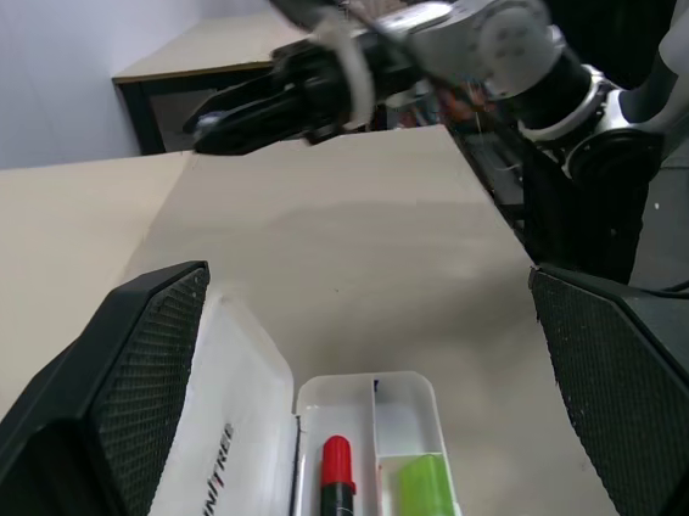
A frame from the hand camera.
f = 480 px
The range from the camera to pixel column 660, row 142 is 34.4 centimeters.
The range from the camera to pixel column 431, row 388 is 31.4 centimeters.
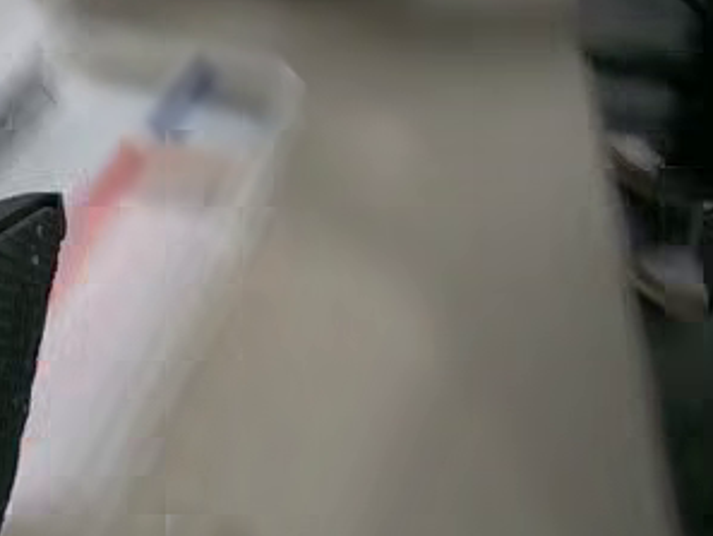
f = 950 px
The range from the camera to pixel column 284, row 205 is 27.4 centimeters.
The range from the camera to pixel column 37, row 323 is 9.4 centimeters.
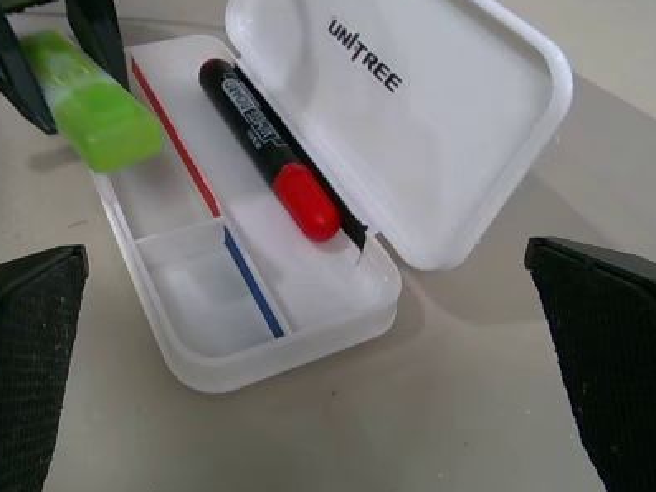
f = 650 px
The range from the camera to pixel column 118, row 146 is 21.6 centimeters.
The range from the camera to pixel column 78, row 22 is 26.1 centimeters.
